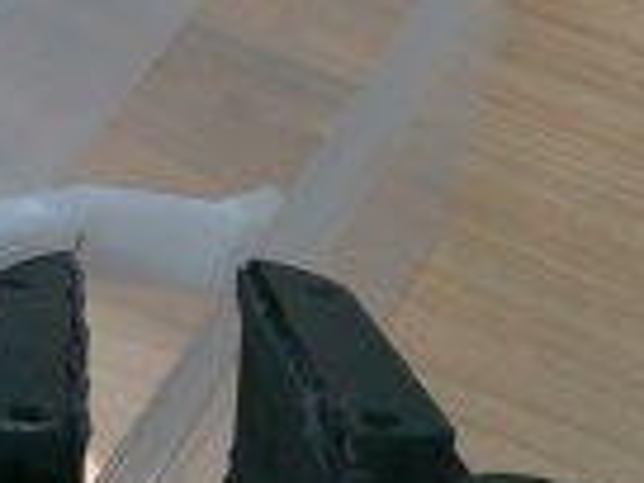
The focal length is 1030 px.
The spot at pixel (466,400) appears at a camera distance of 21.7 centimeters.
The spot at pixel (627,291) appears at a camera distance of 23.0 centimeters.
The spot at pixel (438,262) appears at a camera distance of 23.3 centimeters.
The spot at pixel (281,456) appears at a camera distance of 8.8 centimeters.
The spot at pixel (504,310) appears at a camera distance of 22.8 centimeters.
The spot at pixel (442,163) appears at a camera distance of 23.5 centimeters.
